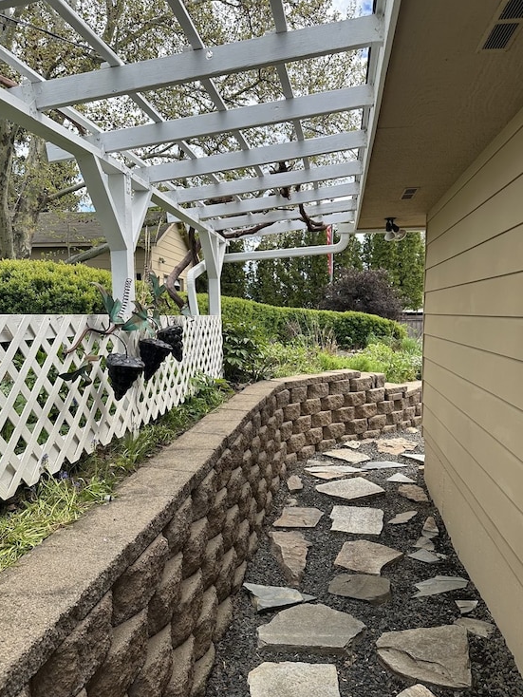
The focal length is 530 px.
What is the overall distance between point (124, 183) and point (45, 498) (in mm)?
2209

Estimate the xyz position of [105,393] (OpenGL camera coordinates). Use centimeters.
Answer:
(-76, -22, -256)

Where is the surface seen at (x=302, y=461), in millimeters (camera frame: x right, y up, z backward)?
(435, -1200, -5581)

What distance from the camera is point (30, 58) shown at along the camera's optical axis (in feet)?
23.8

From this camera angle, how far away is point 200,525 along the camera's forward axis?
7.58ft

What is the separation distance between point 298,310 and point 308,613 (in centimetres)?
891

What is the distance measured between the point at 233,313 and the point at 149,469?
21.5 ft

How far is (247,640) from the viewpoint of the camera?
2.46 metres

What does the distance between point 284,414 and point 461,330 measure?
7.78 feet

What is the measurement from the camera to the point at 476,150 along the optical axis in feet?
9.00

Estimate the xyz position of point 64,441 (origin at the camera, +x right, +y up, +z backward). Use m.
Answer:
(-0.80, -0.38, -2.13)

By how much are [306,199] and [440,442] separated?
268cm

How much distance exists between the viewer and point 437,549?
3.41 metres

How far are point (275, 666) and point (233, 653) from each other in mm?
225

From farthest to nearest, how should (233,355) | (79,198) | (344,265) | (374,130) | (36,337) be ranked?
(344,265) → (79,198) → (233,355) → (374,130) → (36,337)

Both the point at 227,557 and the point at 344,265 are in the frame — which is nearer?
the point at 227,557

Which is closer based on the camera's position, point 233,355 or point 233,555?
point 233,555

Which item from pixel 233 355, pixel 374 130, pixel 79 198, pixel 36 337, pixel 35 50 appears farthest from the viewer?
pixel 79 198

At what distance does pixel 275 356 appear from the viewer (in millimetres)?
6322

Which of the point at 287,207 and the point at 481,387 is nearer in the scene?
the point at 481,387

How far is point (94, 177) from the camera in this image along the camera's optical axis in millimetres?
3207

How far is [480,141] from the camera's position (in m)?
2.61

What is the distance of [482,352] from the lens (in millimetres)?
2750
